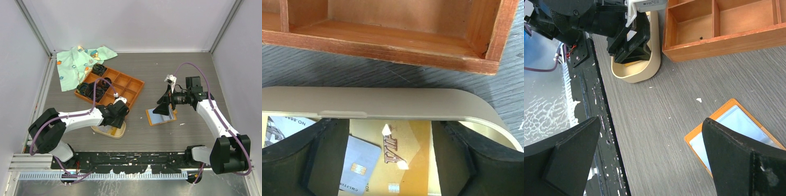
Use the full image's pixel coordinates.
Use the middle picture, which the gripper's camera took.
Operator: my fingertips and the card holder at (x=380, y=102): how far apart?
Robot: 25 mm
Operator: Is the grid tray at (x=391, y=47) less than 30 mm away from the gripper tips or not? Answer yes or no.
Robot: no
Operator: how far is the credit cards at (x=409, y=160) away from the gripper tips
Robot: 43 mm
